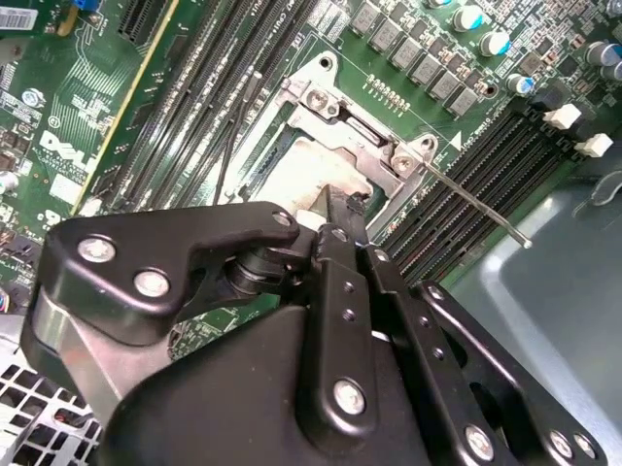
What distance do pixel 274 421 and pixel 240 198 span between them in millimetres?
127

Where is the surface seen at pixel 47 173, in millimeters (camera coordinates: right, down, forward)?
(-122, -27, 177)

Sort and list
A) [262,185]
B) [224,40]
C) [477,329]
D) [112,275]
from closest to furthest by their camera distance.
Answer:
[112,275] < [477,329] < [224,40] < [262,185]

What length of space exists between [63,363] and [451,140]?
0.159m

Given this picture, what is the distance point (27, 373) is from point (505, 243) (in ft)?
0.957

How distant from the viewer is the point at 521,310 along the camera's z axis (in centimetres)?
16.4

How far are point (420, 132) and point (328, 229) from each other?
7.0 centimetres

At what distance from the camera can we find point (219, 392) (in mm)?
61

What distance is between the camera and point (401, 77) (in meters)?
0.157

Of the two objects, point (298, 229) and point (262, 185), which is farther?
point (262, 185)

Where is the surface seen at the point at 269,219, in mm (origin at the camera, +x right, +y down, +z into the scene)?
(-12, -3, 113)

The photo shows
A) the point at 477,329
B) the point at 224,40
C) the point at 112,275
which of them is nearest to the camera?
the point at 112,275

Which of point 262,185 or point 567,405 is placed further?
point 262,185

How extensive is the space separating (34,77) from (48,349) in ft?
0.450

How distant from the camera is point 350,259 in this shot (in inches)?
4.55

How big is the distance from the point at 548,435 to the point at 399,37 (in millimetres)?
139

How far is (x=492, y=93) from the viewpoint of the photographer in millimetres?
160

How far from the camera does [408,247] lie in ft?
0.623

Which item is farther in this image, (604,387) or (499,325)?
(499,325)

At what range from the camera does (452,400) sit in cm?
7.3

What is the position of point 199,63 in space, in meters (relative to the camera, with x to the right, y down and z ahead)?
(-0.044, -0.067, 0.153)

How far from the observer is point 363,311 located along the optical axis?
8.9cm

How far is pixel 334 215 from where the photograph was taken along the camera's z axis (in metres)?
0.145
